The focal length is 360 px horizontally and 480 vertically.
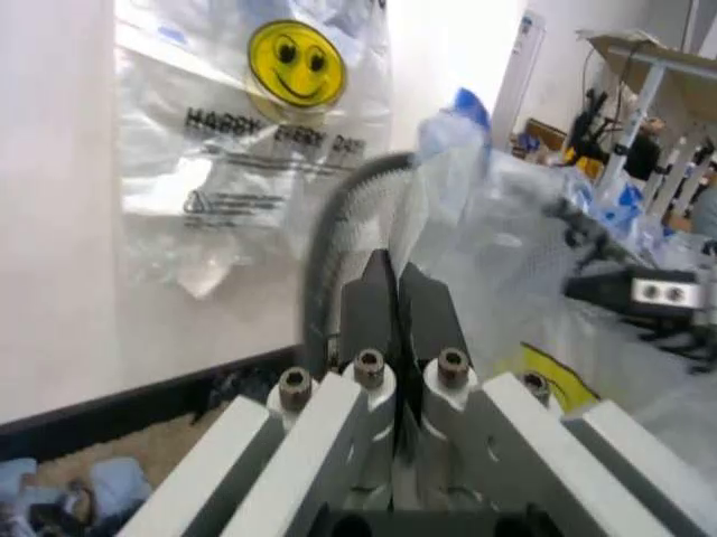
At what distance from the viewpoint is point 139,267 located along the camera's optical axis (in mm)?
343

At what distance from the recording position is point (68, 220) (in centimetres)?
34.1

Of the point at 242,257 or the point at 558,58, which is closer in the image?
the point at 242,257

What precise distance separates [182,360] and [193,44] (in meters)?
0.298

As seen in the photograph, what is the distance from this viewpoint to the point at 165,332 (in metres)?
0.448

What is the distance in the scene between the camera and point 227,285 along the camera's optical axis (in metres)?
0.481

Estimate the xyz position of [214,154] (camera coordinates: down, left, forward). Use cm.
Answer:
(-8.5, 13.8, 35.7)

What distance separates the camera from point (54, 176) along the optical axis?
0.323 metres

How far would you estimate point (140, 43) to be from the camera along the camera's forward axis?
308 mm

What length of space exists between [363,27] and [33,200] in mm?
347

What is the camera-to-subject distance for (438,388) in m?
0.083

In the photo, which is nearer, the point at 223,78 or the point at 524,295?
the point at 524,295

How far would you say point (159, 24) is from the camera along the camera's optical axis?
0.311m

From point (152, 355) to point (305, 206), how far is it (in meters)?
0.235

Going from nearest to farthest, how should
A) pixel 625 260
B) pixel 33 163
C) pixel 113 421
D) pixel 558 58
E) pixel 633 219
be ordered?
pixel 625 260 → pixel 33 163 → pixel 113 421 → pixel 633 219 → pixel 558 58

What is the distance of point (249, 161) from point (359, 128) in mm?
146

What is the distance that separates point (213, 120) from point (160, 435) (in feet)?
1.046

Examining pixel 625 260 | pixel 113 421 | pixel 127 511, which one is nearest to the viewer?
pixel 625 260

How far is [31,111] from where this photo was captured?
29.9 centimetres

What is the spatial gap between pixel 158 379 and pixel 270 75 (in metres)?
0.321

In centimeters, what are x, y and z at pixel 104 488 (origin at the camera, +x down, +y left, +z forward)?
(17.9, 27.4, 39.6)

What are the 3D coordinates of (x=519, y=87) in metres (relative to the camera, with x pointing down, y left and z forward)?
(-1.068, -1.280, 2.830)

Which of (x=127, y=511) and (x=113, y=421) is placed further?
(x=113, y=421)
